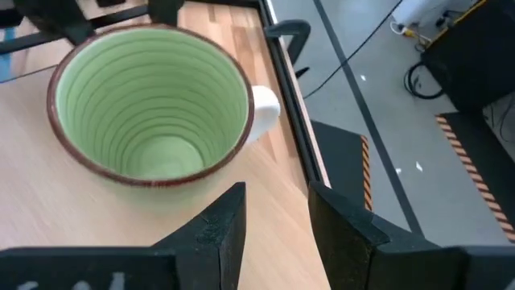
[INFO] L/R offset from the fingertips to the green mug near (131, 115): left: 9.0 centimetres
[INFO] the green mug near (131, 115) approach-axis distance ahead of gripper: 6.6 centimetres
